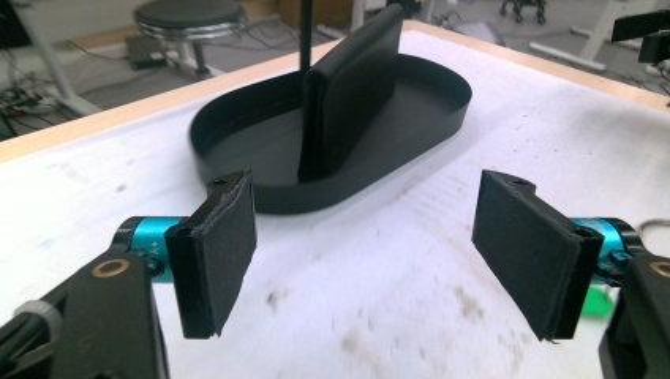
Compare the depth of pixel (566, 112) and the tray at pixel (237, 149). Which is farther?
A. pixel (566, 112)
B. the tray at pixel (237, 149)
A.
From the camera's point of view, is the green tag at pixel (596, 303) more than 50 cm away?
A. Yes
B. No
B.
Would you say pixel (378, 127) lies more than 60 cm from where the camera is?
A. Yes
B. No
B.
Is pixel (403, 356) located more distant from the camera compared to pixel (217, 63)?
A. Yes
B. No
B.
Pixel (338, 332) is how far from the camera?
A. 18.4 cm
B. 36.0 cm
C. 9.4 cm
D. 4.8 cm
A.
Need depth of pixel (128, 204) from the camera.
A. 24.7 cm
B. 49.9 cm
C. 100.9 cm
A.
